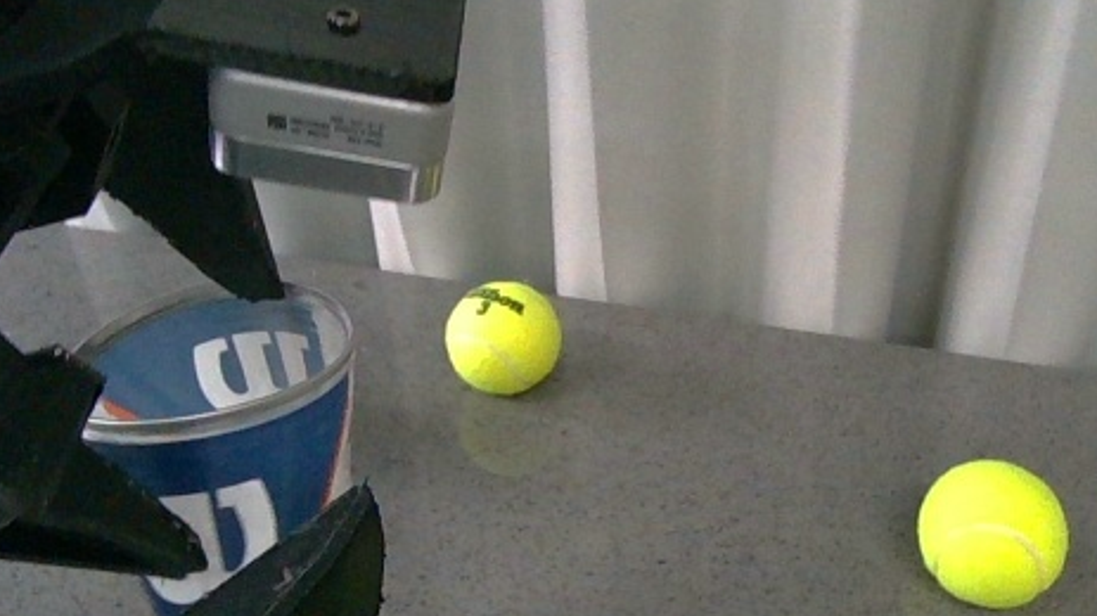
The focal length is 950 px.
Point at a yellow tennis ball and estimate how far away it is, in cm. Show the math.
Location: (991, 520)
Edge pixels: (918, 534), (1067, 534)
Apparent span = 1067 − 918 = 149 px
True span ≈ 6.6 cm
Distance from the camera = focal length × true span ÷ apparent span = 950 × 6.6 ÷ 149 = 42.1 cm
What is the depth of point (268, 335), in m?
0.264
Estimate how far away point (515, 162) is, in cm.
68.7
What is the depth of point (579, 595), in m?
0.453
